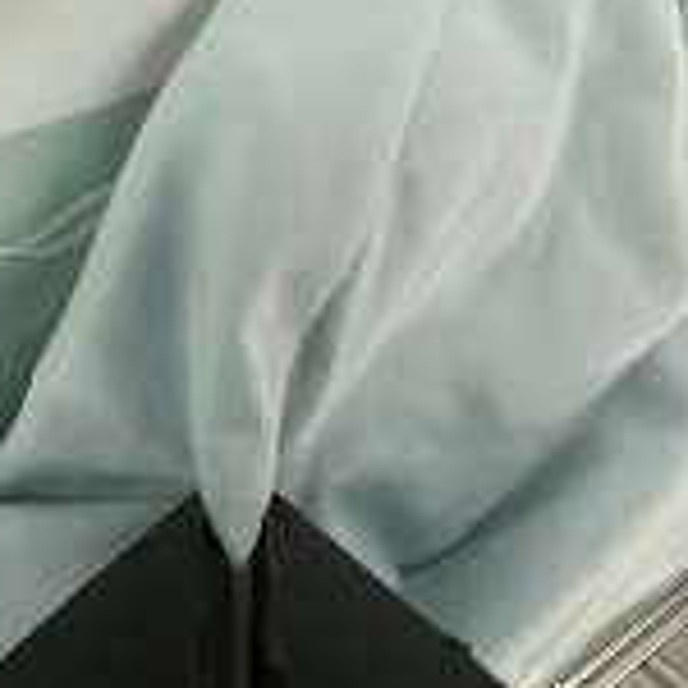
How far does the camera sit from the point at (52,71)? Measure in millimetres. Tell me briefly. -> Measured from the camera, the point at (52,71) is 165 millimetres away.
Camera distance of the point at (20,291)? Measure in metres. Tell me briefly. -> The point at (20,291) lies at roughly 0.181 metres from the camera.
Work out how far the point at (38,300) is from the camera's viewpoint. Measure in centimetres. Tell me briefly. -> The camera sees the point at (38,300) at a depth of 18.4 centimetres.
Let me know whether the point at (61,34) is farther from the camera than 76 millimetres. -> yes
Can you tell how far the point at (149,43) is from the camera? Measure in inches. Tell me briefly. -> The point at (149,43) is at a depth of 6.9 inches.
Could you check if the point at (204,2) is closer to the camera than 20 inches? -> yes
